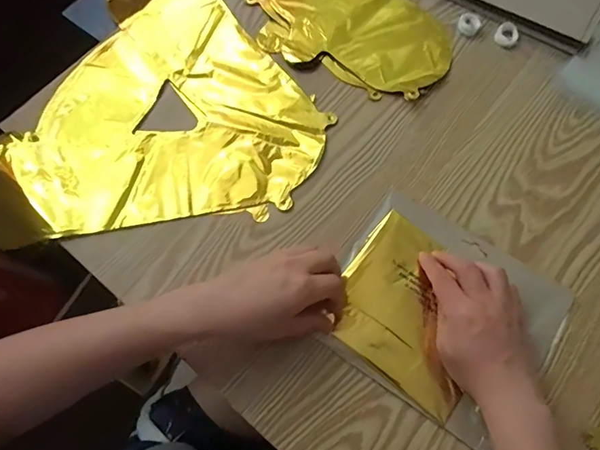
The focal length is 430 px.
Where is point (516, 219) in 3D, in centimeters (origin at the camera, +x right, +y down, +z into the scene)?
(21.0, -0.5, 40.3)

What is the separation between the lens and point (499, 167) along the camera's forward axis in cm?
42.5

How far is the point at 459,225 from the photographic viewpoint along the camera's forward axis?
0.408 m

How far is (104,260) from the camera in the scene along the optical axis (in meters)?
0.420

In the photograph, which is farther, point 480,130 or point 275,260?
point 480,130

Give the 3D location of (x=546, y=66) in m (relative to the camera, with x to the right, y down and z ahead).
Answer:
(0.273, -0.176, 0.461)

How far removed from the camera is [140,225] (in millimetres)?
431

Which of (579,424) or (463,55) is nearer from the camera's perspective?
(579,424)

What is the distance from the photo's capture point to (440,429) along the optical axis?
344 millimetres

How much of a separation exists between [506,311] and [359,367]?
0.431 feet

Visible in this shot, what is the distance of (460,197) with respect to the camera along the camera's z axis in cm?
41.7

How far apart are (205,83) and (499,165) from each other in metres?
0.327

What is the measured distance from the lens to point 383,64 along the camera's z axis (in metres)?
0.472

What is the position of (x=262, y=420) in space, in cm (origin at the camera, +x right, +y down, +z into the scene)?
(-3.1, 16.3, 35.8)

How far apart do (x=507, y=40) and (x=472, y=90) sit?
8.1cm

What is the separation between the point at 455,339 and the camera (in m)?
0.330

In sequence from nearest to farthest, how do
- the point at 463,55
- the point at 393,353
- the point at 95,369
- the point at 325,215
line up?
the point at 95,369
the point at 393,353
the point at 325,215
the point at 463,55

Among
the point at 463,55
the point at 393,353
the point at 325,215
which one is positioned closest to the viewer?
the point at 393,353

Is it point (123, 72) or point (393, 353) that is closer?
point (393, 353)

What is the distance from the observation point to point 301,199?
0.427m

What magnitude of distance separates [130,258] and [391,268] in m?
0.248

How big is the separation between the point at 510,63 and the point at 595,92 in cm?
9.5

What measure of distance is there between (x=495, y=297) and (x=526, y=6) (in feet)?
1.185
